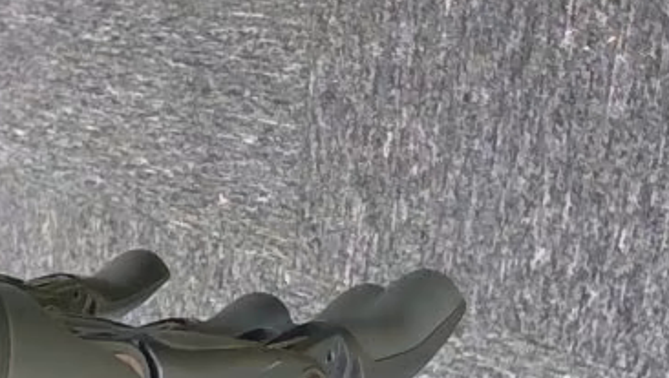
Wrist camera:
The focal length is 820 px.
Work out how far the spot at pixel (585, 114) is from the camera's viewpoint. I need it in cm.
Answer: approx. 48.0 centimeters
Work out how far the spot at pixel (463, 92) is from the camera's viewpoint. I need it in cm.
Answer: approx. 50.9 centimeters
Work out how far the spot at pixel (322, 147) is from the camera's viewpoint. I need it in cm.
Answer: approx. 55.6 centimeters
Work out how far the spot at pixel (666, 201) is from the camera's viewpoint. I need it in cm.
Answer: approx. 46.9 centimeters
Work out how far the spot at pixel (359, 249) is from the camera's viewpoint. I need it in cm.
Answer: approx. 55.5 centimeters
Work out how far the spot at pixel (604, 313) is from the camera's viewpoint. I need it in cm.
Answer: approx. 49.3 centimeters
